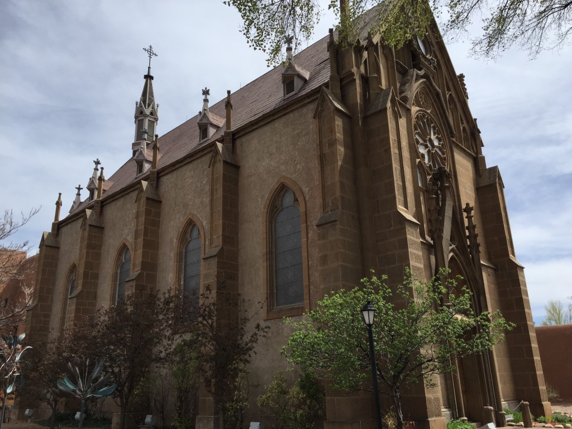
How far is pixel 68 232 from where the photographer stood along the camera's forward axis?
29.9m

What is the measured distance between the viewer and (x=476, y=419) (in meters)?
15.1

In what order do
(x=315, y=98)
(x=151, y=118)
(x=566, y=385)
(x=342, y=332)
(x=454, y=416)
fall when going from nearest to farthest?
(x=342, y=332), (x=454, y=416), (x=315, y=98), (x=566, y=385), (x=151, y=118)

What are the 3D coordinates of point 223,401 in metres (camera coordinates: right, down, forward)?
(-1.90, 5.66, 14.62)

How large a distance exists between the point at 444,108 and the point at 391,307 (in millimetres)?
11769

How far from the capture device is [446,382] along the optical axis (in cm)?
1427

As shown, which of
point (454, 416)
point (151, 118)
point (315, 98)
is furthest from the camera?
point (151, 118)

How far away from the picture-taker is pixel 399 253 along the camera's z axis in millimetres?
13359

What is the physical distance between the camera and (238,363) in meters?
14.6

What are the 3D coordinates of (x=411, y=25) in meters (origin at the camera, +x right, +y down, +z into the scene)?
(2.67, -3.99, 10.22)

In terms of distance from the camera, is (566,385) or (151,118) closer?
(566,385)

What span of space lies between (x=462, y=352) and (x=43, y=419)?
22.2 meters

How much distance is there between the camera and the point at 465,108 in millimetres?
22812

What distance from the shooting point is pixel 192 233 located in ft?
67.6

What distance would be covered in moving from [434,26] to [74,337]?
19.7m

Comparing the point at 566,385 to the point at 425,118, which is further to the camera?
the point at 566,385

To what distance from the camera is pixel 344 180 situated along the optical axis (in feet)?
47.0

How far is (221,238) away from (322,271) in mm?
5137

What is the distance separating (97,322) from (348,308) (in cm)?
1031

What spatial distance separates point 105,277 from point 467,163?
1867cm

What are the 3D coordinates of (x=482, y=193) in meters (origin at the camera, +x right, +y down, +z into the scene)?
(8.62, -0.92, 21.12)

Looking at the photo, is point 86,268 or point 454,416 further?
point 86,268

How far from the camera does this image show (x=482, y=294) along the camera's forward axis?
16.8 metres
